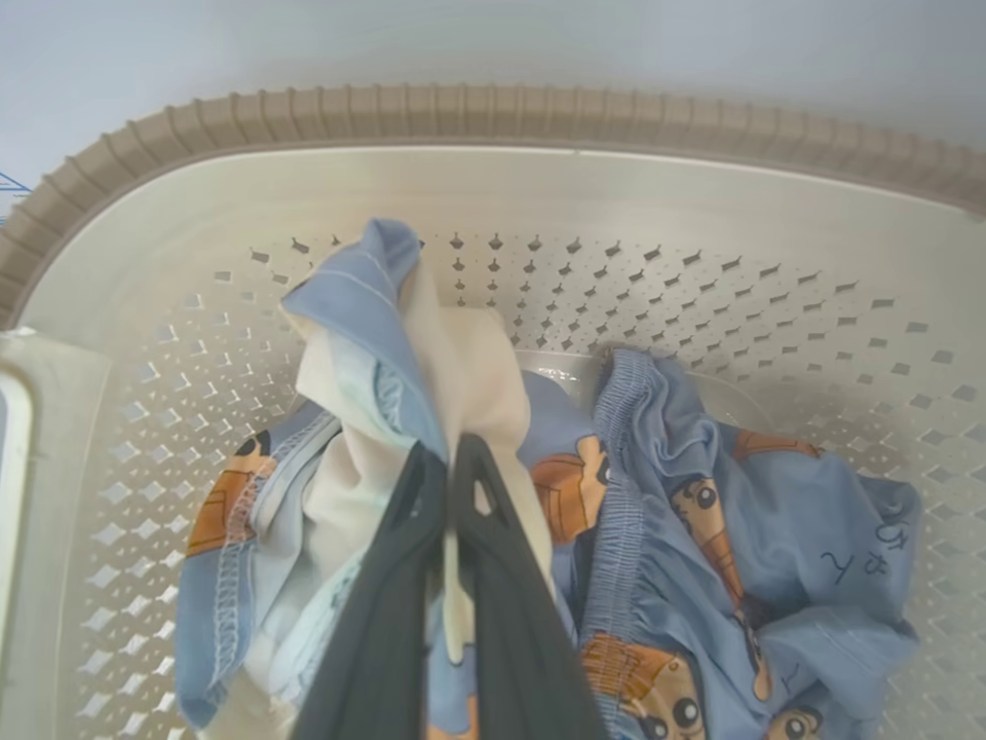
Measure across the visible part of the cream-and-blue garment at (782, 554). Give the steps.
Real span ≈ 9.6 cm
Edge pixels: (596, 541), (912, 564)
Span in pixels = √((912 - 596)² + (564 - 541)²) = 317 px
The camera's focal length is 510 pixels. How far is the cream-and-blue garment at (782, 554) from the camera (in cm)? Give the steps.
Depth = focal length · real span / span in pixels = 510 · 9.6 / 317 = 15.4 cm
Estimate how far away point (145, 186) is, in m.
0.122
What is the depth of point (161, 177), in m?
0.122
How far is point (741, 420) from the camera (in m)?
0.209
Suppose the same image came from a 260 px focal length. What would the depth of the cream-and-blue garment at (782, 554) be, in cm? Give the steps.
Depth = focal length · real span / span in pixels = 260 · 9.6 / 317 = 7.9 cm
